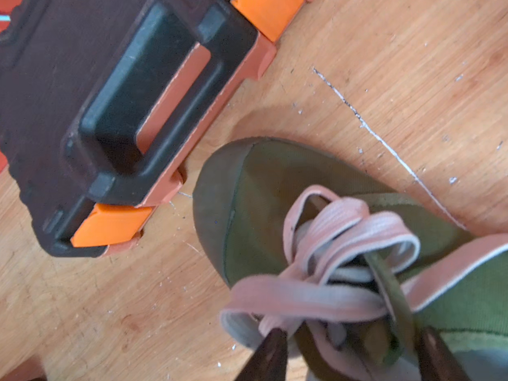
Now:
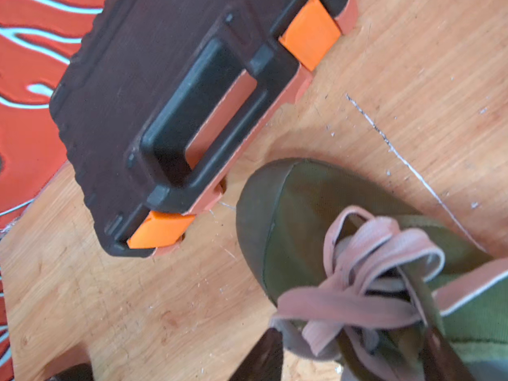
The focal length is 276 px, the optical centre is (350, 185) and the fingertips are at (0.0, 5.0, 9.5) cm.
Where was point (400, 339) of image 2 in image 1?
[369, 333]
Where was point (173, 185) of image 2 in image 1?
[119, 173]
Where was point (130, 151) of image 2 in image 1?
[68, 137]
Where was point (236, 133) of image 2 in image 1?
[190, 113]
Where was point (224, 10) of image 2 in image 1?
out of view
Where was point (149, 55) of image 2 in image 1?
[87, 27]
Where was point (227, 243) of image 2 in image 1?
[190, 236]
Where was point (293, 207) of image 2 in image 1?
[253, 192]
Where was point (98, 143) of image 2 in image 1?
[32, 131]
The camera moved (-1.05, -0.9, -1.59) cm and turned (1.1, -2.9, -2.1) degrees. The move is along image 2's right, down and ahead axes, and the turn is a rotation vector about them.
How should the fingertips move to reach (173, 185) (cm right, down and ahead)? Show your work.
In image 1: (119, 173)
Lens distortion: small
With the camera's turn undone = (119, 173) rotated by (-1.1, 2.9, 2.1) degrees = (142, 171)
Shift in x = 142 - 173 = -31 px
Pixels from centre = 142 - 350 = -208 px
Depth = (focal length · move right - pixels from centre · move ahead) / shift = (276 · (-1.05) - (-208) · (-1.59)) / (-31) = (-289.8 - 330.72) / (-31) = -620.52 / (-31) = 20.0 cm
Right of the camera = (x - centre x) · depth / focal length = (173 - 350) · 20.0 / 276 = -12.8 cm
Down from the camera = (y - centre y) · depth / focal length = (185 - 185) · 20.0 / 276 = 0.0 cm
From the fingertips = (right, down, depth) - fingertips = (-12.8, 0.0, 20.0) - (0.0, 5.0, 9.5) = (-12.8, -5.0, 10.5) cm
Between the fingers? no
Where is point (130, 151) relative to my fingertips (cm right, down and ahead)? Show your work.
In image 1: (68, 137)
Lens distortion: small
With the camera's turn undone = (68, 137) rotated by (-1.1, 2.9, 2.1) degrees = (98, 135)
Shift in x = 98 - 130 = -32 px
Pixels from centre = 98 - 350 = -252 px
Depth = (focal length · move right - pixels from centre · move ahead) / shift = (276 · (-1.05) - (-252) · (-1.59)) / (-32) = (-289.8 - 400.68) / (-32) = -690.48 / (-32) = 21.6 cm
Right of the camera ≈ -17.3 cm
Down from the camera ≈ -2.5 cm
From the fingertips = (right, down, depth) - fingertips = (-17.3, -2.5, 21.6) - (0.0, 5.0, 9.5) = (-17.3, -7.5, 12.1) cm
Between the fingers? no
